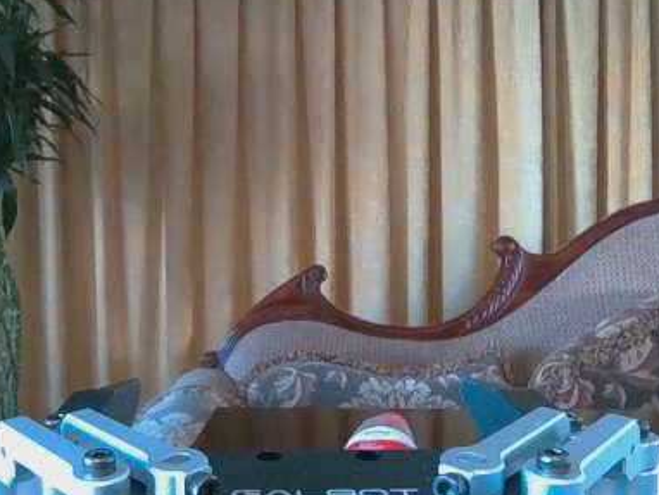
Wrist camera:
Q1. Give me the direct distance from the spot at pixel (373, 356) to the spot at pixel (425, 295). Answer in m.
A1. Approx. 0.69 metres.

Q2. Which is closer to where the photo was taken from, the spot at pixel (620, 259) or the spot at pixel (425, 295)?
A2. The spot at pixel (620, 259).

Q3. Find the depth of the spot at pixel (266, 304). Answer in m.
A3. Approx. 2.05 metres.

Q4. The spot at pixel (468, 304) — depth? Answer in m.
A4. Approx. 2.58 metres.

